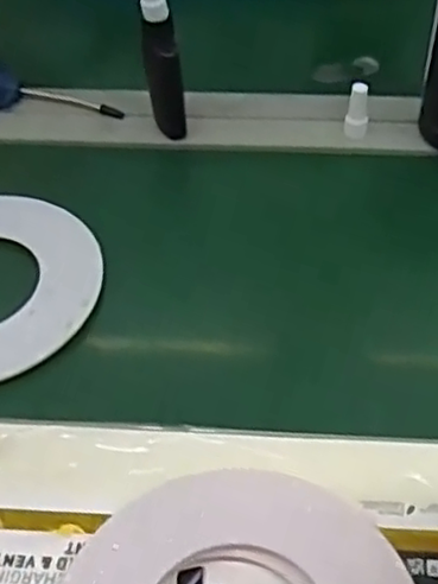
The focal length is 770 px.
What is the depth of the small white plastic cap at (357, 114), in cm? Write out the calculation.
Opposite edges: (363, 81), (352, 139)
Physical size ≈ 5.4 cm
Apparent size = √((363 − 352)² + (139 − 81)²) = 59 px
Depth = focal length × physical size ÷ apparent size = 770 × 5.4 ÷ 59 = 70.5 cm
